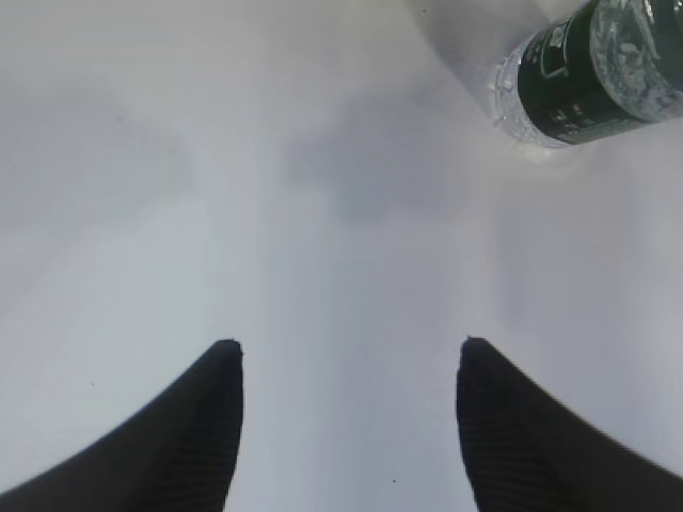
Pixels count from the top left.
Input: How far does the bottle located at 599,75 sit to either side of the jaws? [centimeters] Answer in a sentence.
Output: Compared with the fingertips, the bottle located at 599,75 sits off to the side by 8.9 centimeters right.
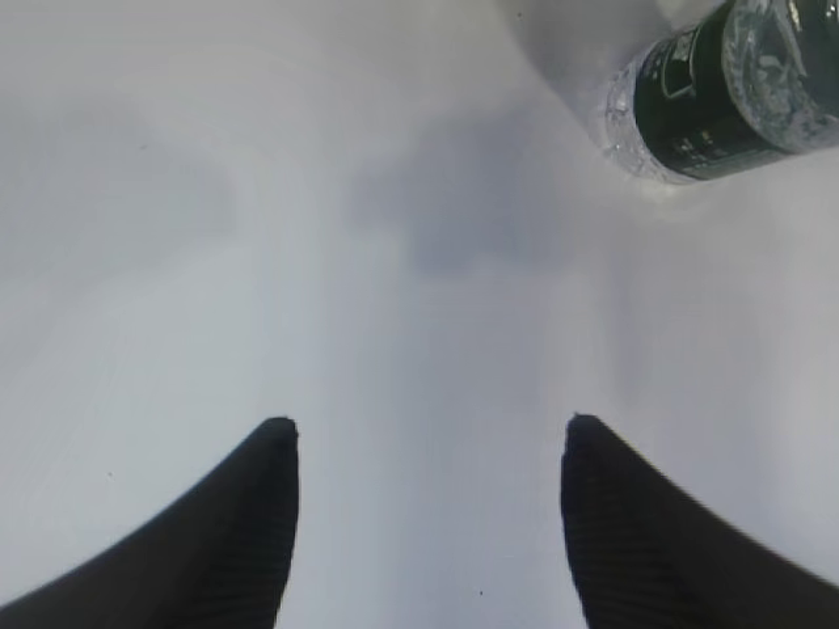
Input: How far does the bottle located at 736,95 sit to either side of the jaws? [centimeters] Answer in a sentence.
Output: Compared with the fingertips, the bottle located at 736,95 sits off to the side by 8.8 centimeters right.
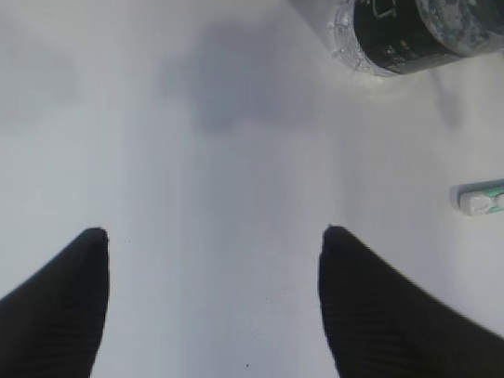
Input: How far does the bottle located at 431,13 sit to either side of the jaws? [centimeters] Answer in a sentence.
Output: Compared with the fingertips, the bottle located at 431,13 sits off to the side by 9.5 centimeters right.
